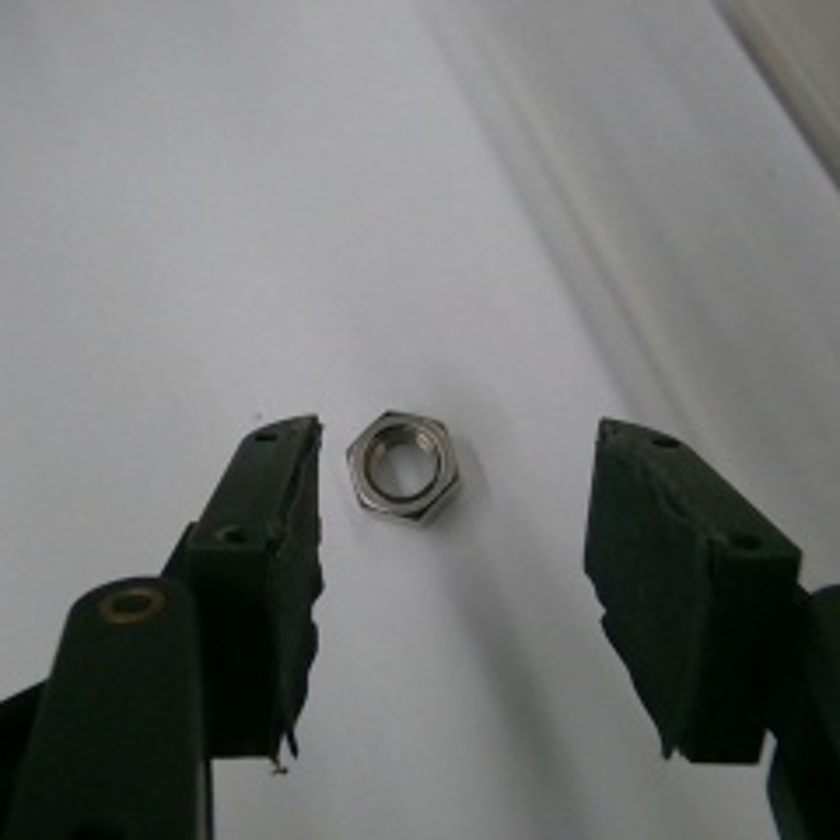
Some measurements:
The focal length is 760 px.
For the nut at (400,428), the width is 0.9 inches.
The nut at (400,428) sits 6.3 inches from the camera.
